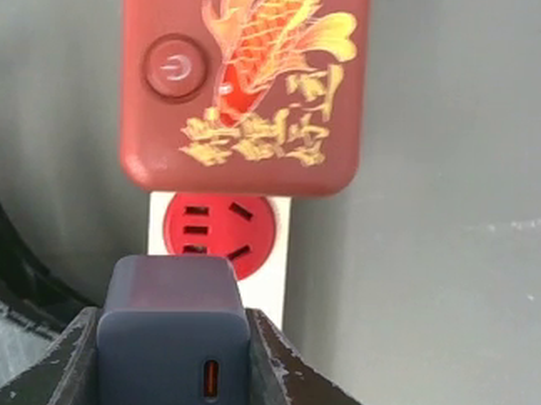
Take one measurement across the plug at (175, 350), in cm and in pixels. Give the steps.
Physical size ~ 2.8 cm
Edge pixels: (97, 350), (249, 350)
Size in the image = 249 - 97 = 152 px
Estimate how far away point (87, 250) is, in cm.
27.1
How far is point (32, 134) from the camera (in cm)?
27.2
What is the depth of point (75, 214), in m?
0.27
